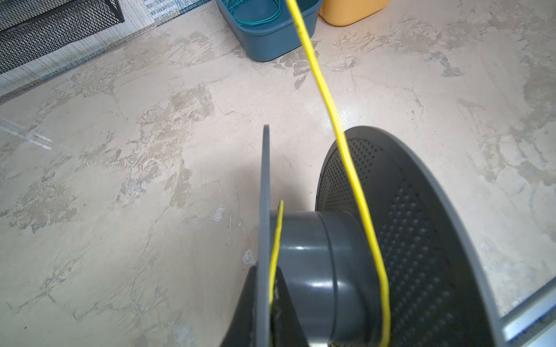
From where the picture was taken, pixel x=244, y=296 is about 74 millimetres away.
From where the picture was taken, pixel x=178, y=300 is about 244 millimetres away.
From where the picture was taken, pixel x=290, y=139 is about 307 millimetres away.
